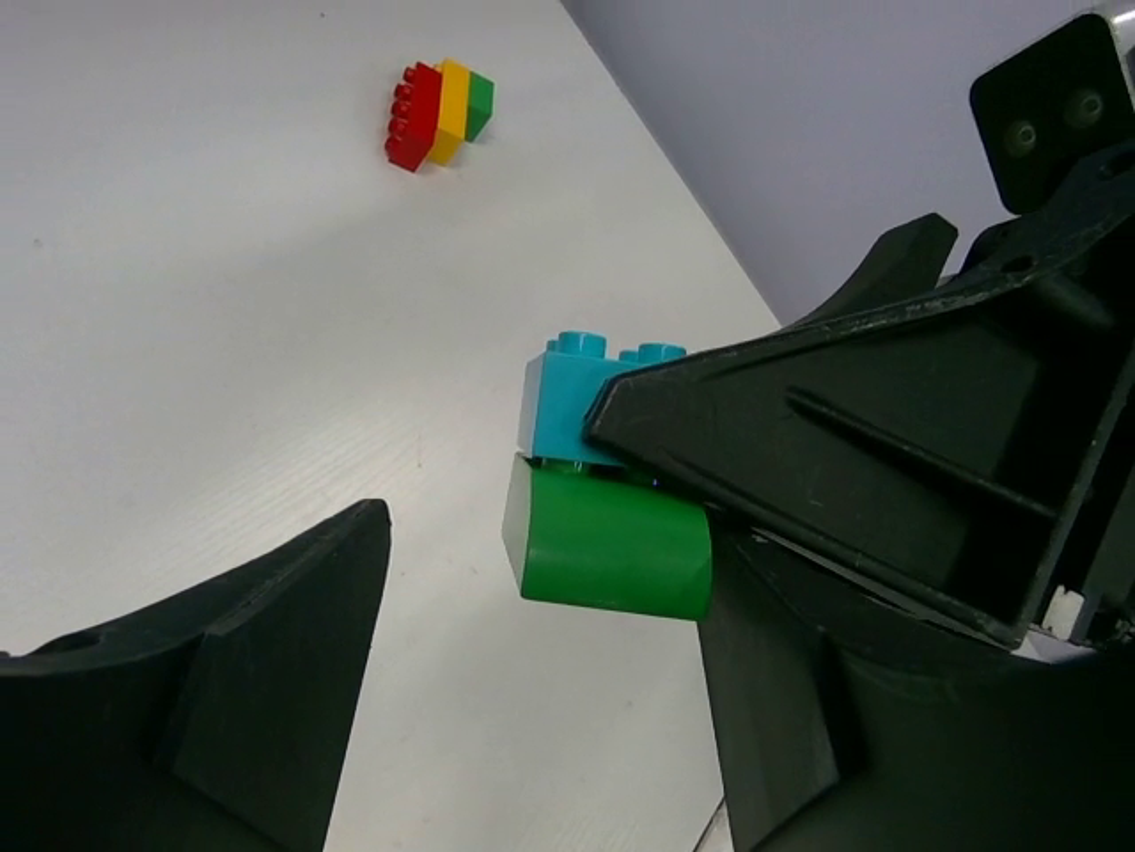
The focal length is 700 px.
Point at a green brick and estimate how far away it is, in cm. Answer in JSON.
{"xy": [483, 87], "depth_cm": 48.1}
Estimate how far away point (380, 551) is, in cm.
14.2
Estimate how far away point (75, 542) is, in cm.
29.6
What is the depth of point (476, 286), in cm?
46.2
